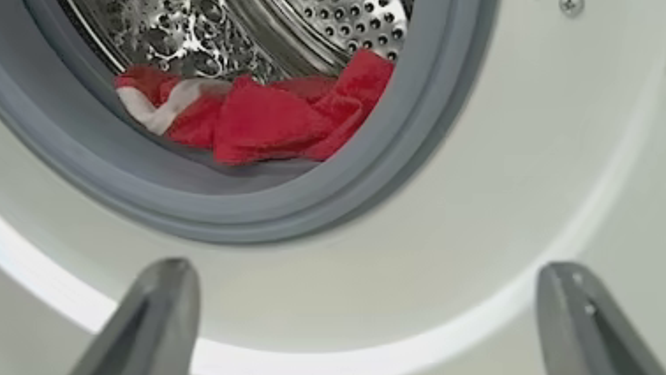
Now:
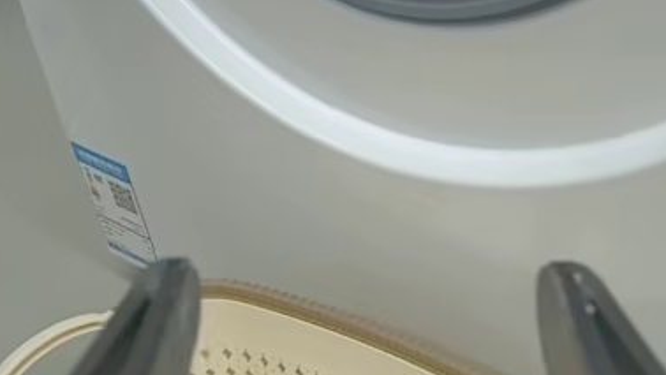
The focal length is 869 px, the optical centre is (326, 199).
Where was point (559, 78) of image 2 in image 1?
[338, 293]
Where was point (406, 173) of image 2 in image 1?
out of view
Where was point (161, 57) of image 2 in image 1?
out of view
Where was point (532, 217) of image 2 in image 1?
out of view
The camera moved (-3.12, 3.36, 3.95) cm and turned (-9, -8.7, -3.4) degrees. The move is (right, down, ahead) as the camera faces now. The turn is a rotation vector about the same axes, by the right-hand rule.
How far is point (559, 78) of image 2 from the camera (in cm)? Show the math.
In image 1: (338, 293)
Lens distortion: small
With the camera's turn undone = (338, 293) rotated by (9, 8.7, 3.4) degrees = (469, 161)
Parallax in x = 469 - 559 = -90 px
Pixels from centre = 469 - 326 = 143 px
Depth = (focal length × move right - pixels from centre × move ahead) / parallax = (869 × (-3.12) - 143 × 3.95) / (-90) = (-2711.28 - 564.85) / (-90) = -3276.13 / (-90) = 36.4 cm
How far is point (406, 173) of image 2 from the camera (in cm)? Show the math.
In image 1: out of view, so can't triangulate
Depth ≈ 42.9 cm
